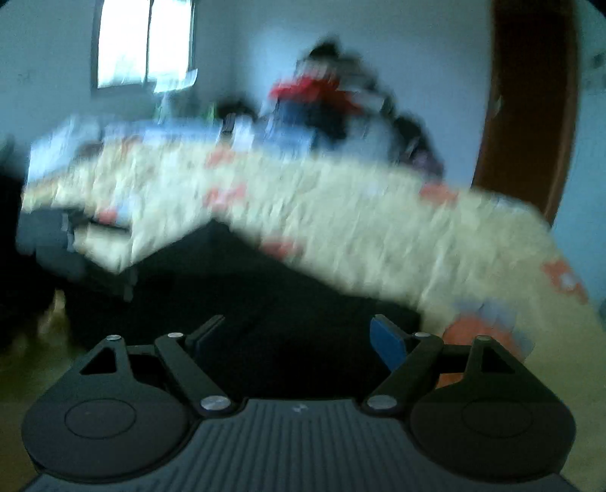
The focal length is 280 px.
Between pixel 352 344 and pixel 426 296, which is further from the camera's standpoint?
pixel 426 296

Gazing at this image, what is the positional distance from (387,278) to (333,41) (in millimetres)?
2689

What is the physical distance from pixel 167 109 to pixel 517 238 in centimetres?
271.5

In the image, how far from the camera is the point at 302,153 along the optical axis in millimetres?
756

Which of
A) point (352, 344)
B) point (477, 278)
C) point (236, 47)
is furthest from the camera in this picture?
point (236, 47)

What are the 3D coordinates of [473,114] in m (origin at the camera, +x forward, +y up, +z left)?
(1.851, 1.175, -1.500)

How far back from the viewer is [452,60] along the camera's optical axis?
1.734 m

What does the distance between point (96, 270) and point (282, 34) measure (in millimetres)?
3080

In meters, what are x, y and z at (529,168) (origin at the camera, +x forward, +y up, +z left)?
(1.724, 0.711, -1.979)

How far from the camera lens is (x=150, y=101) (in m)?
2.146

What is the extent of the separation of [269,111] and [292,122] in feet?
0.736

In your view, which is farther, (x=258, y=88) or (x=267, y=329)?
(x=258, y=88)

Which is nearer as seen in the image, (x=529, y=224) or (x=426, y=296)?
(x=426, y=296)

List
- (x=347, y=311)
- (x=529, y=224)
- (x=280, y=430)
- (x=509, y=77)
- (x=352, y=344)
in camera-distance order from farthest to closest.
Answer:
1. (x=509, y=77)
2. (x=529, y=224)
3. (x=347, y=311)
4. (x=352, y=344)
5. (x=280, y=430)

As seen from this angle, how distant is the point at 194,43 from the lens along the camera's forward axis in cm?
232.8

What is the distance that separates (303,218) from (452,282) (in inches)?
8.66

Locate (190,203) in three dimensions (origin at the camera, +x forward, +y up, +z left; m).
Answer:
(0.444, 0.082, 0.179)

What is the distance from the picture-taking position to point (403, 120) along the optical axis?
2.066 meters

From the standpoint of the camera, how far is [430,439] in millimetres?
41

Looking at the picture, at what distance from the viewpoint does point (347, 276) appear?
0.282m

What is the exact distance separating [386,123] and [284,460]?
2.398m

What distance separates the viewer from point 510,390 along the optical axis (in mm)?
49

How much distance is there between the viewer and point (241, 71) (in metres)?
2.626
